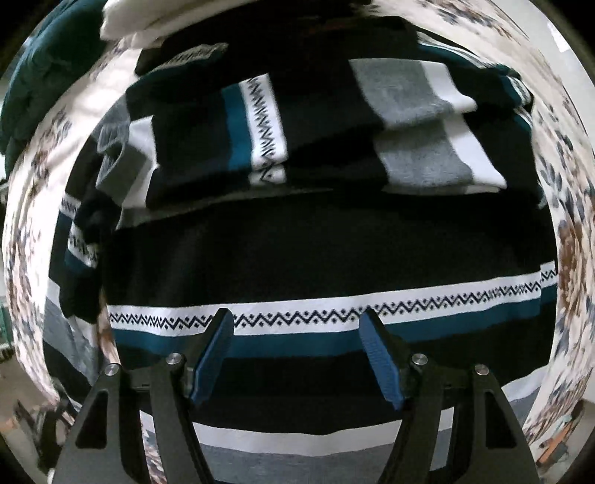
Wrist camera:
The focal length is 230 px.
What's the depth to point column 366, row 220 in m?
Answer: 0.186
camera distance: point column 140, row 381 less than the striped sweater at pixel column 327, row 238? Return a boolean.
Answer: true
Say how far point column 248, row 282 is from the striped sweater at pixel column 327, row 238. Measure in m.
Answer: 0.076
